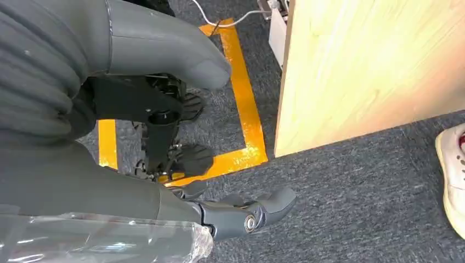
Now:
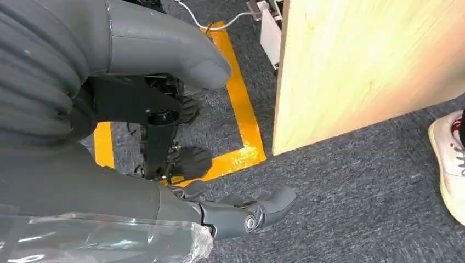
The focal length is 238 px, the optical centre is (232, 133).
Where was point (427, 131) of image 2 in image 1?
[434, 141]
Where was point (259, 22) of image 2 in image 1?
[268, 20]
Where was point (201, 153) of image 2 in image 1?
[203, 151]
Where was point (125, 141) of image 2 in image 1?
[128, 135]
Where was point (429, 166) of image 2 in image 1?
[433, 177]
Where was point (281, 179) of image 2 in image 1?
[281, 181]
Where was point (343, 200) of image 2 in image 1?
[343, 206]
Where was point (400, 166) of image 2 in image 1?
[403, 176]
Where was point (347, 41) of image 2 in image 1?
[353, 49]
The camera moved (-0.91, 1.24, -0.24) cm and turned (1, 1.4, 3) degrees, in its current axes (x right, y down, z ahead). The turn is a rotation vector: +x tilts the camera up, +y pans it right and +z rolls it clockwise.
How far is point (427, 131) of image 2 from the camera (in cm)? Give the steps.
In image 1: (434, 141)
Lens distortion: small
Without the rotation = (434, 141) rotated by (-1, -1.4, -3) degrees = (425, 135)
Shift in y = 135 - 131 = 4 px, too small to triangulate
Depth by eye ~ 72.3 cm
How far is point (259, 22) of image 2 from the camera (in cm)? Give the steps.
In image 1: (268, 20)
Lens distortion: small
Without the rotation = (268, 20) rotated by (-1, -1.4, -3) degrees = (256, 24)
Shift in x = 256 - 259 = -3 px, too small to triangulate
Depth by eye ~ 98.9 cm
